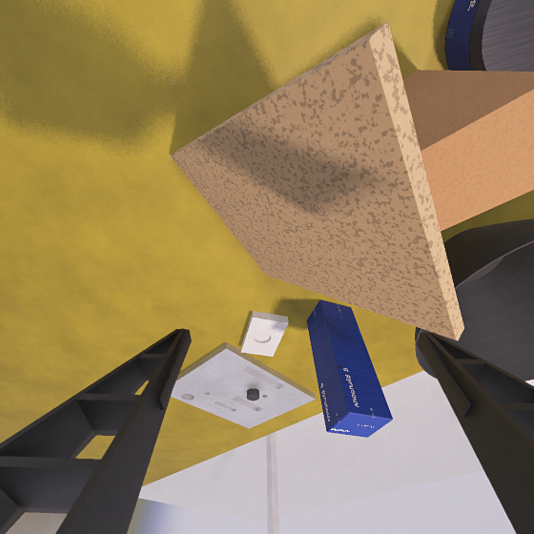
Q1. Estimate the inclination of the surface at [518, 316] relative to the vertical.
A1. approx. 33°

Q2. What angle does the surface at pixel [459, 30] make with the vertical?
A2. approx. 0°

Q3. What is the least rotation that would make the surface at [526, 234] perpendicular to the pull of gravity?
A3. approx. 65°

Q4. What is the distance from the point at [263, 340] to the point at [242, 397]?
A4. approx. 6.0 inches

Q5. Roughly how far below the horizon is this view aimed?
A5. approx. 53°

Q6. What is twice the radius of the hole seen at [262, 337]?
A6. approx. 0.9 inches

